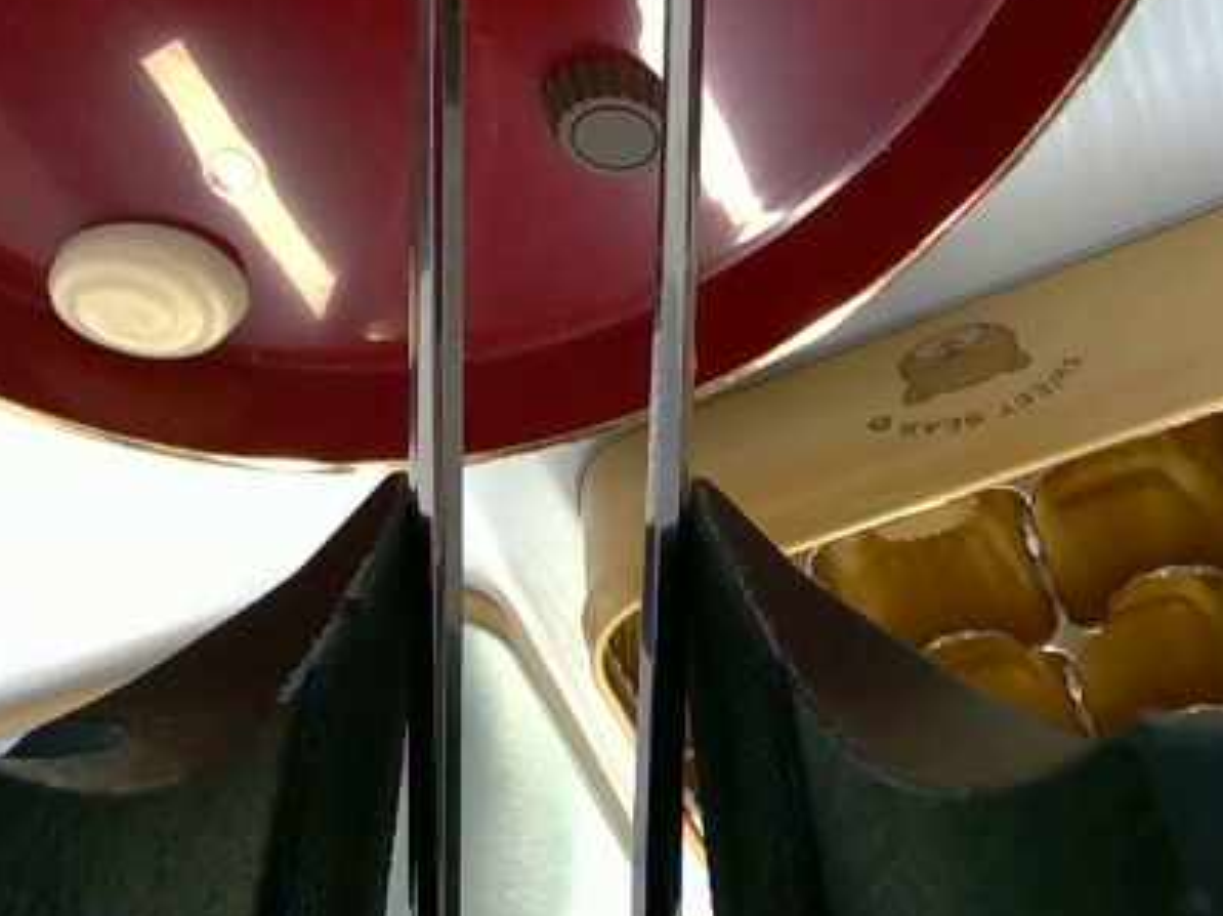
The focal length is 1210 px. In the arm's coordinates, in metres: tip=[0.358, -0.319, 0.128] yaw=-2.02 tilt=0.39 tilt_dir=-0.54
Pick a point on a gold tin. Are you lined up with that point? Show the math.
Gold tin: at (1209, 468)
Where the gripper would land: (533, 193)
Error right in the image ≈ 0.138 m
Error up in the image ≈ -0.051 m
Image right, in the arm's axes = (cos(yaw), sin(yaw)) = (cos(-2.02), sin(-2.02)) = (-0.434, -0.901)
Image up, in the arm's axes = (-sin(yaw), cos(yaw)) = (0.901, -0.434)
Move = error right × image right + error up × image up = 0.138 × (-0.434, -0.901) + (-0.051) × (0.901, -0.434) = (-0.106, -0.102) m
Goal = tip + move = (0.358, -0.319) + (-0.106, -0.102) = (0.252, -0.421) m
Length of the move = √((-0.106)² + (-0.102)²) = 0.147 m
Lined up (within 0.02 m)? 0.147 ≥ 0.02, so no
